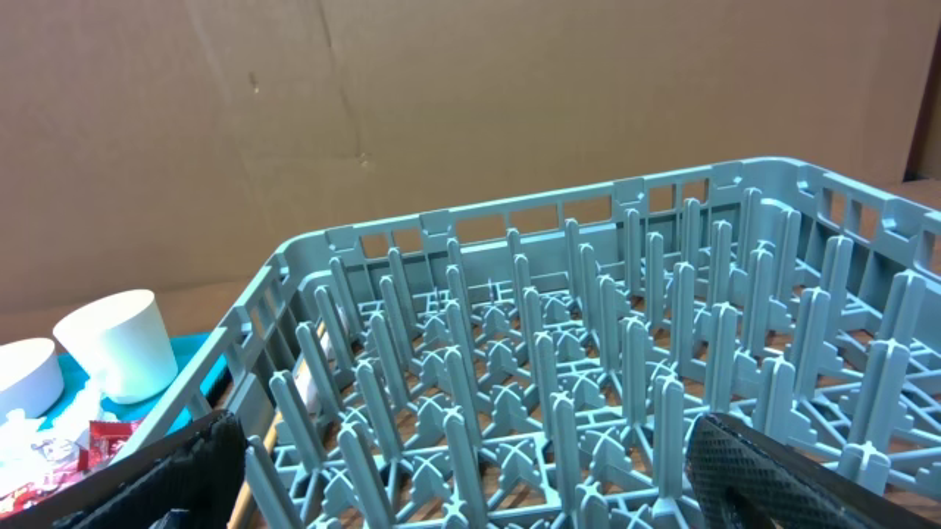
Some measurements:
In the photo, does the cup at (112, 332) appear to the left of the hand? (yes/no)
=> Yes.
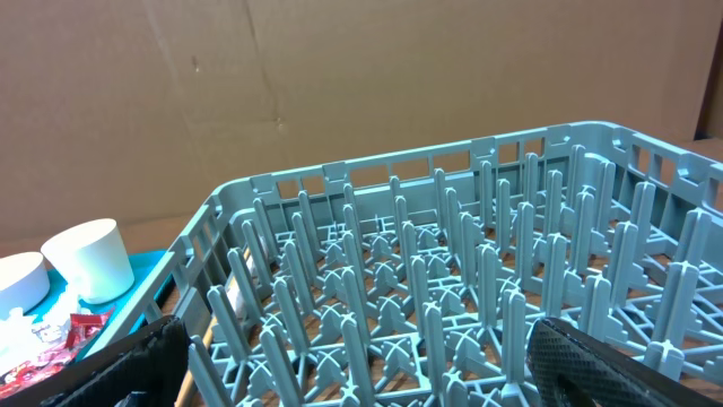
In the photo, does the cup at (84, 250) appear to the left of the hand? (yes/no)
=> Yes.
